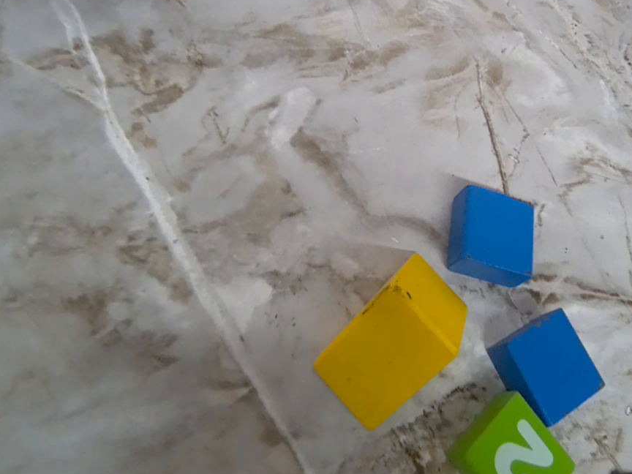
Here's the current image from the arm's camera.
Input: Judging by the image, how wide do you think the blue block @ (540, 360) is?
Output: 3.1 cm.
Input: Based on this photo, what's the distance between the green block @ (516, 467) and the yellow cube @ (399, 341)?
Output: 5.5 cm.
